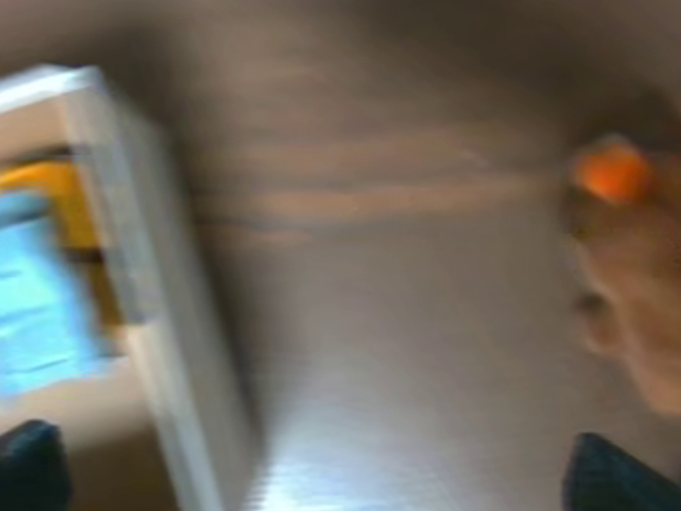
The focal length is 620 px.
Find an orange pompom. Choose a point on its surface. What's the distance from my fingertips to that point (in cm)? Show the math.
Where the fingertips would meet: at (304, 480), depth ≈ 9.5 cm
Orange pompom: at (611, 169), depth ≈ 26.4 cm
Forward = object depth - fingertip depth = 26.4 - 9.5 = 16.9 cm
Right of the fingertips ≈ 13.0 cm
Down from the fingertips ≈ -7.0 cm
Total distance = sqrt(forward^2 + right^2 + down^2) = sqrt(16.9^2 + 13.0^2 + (-7.0)^2) = 22.4 cm
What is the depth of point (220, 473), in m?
0.258
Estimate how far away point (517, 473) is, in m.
0.301
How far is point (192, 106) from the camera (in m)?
0.316
